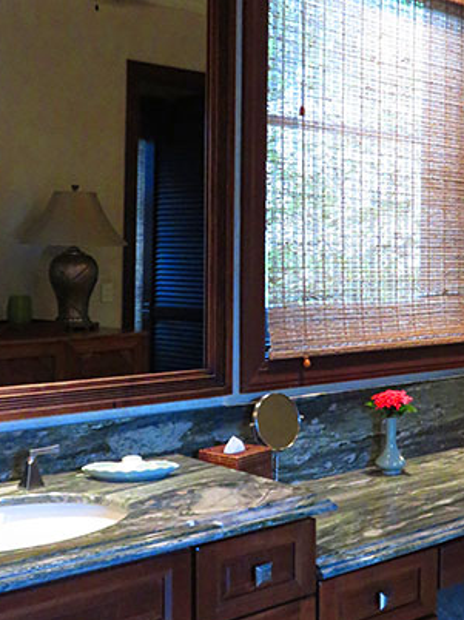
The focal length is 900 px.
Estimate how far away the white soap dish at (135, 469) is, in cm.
201.0
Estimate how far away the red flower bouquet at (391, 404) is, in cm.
257.0
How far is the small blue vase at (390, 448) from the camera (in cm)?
263.1
